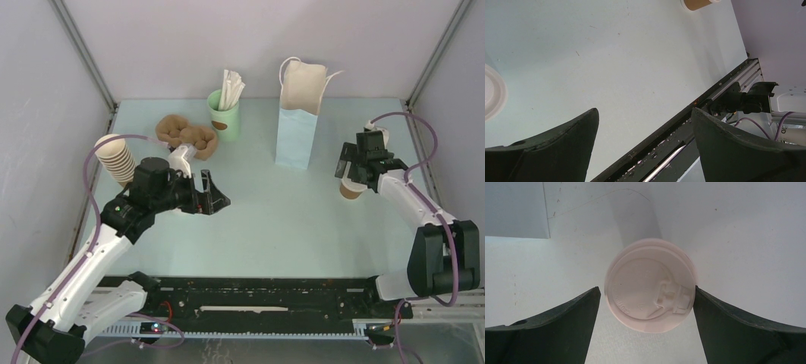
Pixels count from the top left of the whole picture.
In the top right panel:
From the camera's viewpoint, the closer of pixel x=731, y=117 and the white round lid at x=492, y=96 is the white round lid at x=492, y=96.
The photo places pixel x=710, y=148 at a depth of 0.10 m.
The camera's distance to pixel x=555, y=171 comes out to 0.08 m.
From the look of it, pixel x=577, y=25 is 0.32 m from the camera.
